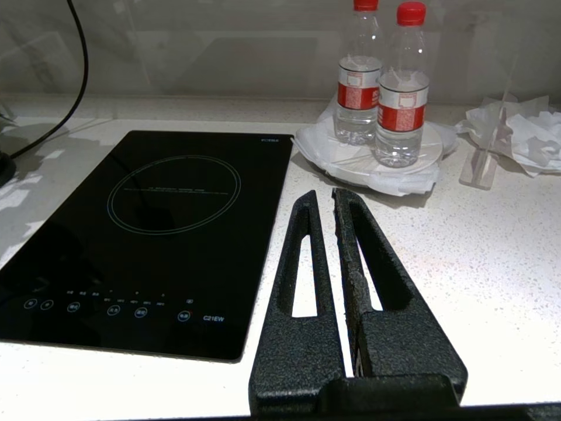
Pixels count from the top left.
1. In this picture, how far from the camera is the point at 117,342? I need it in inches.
14.7
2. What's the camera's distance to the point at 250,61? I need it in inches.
26.4
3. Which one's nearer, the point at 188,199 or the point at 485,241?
point at 485,241
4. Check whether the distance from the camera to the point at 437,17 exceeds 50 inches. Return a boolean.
False
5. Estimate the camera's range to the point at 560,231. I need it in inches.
17.9
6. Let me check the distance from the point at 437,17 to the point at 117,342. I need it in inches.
24.4
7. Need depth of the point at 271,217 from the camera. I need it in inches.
19.7
